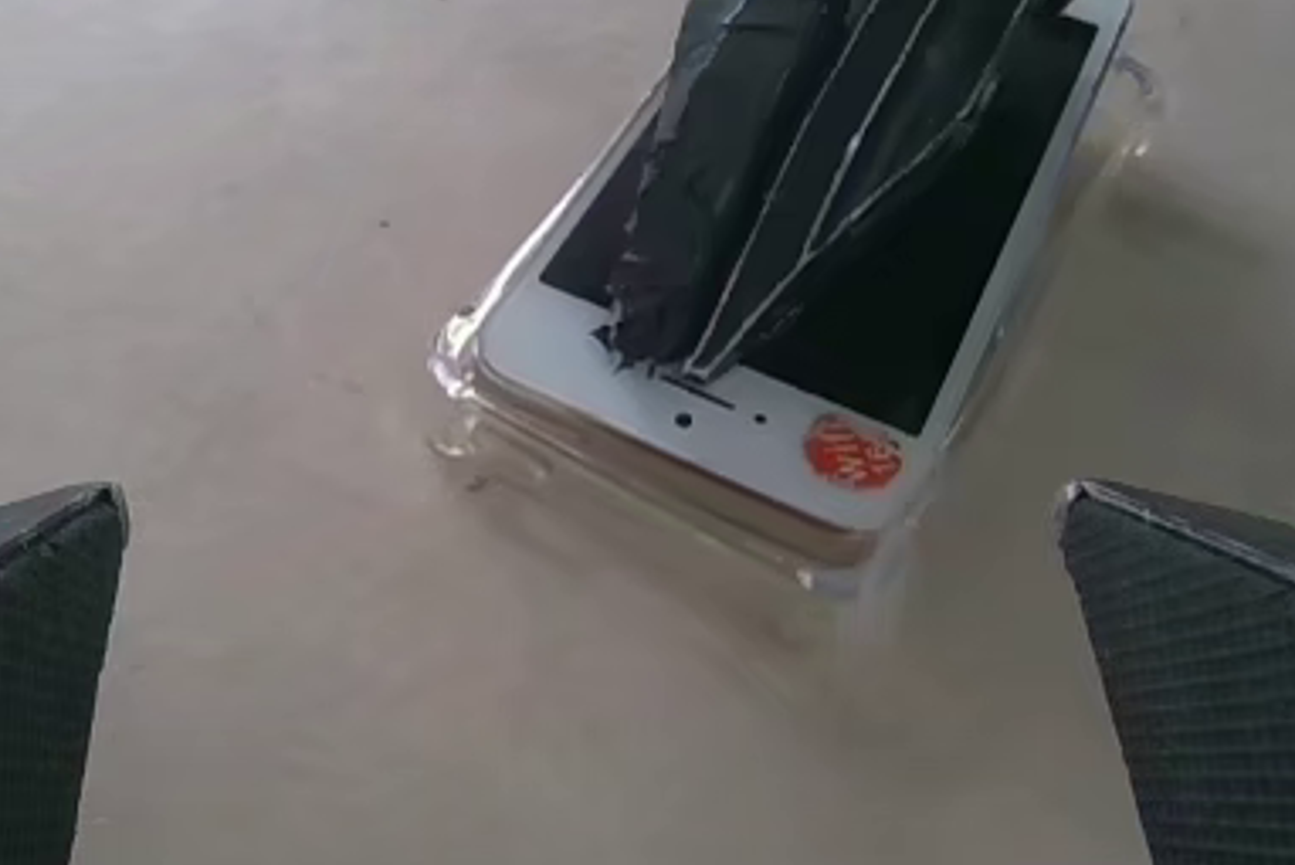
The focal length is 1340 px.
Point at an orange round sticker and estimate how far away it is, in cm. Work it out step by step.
Position in the image: (852, 452)
Endpoints: (805, 435), (895, 474)
Apparent size = √((895 - 805)² + (474 - 435)²) = 98 px
Actual size ≈ 1.1 cm
Depth = focal length · actual size / apparent size = 1340 · 1.1 / 98 = 15.0 cm
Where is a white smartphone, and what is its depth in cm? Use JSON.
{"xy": [761, 398], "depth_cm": 15.5}
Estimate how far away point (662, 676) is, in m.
0.138
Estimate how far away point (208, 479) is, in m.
0.156
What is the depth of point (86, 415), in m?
0.162
